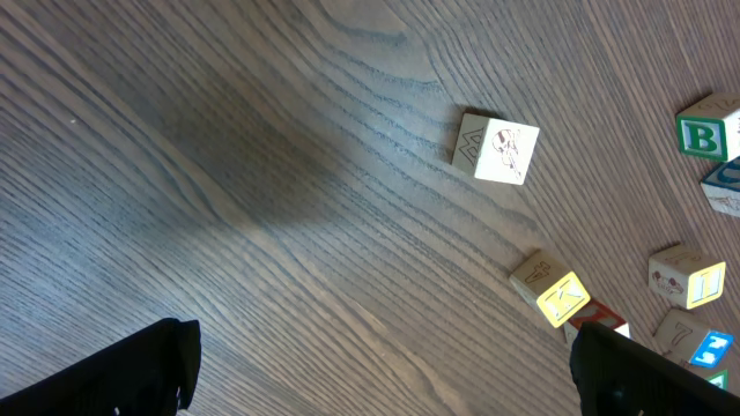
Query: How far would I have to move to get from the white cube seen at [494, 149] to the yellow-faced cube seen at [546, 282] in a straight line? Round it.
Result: About 10cm apart.
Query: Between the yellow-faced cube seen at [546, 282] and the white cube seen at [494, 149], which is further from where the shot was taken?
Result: The yellow-faced cube is further.
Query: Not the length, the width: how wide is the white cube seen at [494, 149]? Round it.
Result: About 4cm, judging by the image.
